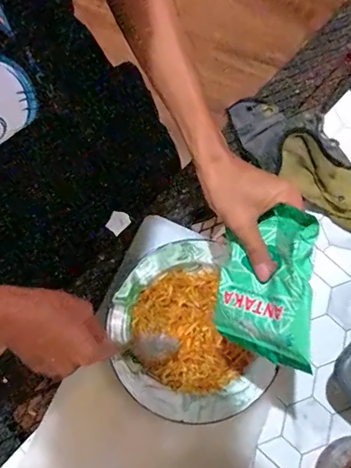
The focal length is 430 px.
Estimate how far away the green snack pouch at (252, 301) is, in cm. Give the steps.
Opposite edges: (280, 203), (273, 362)
Physical span ≈ 14.6 cm
Apparent span = √((280 − 273)² + (362 − 203)²) = 159 px
Distance = focal length × physical span / apparent span = 430 × 14.6 / 159 = 39.5 cm
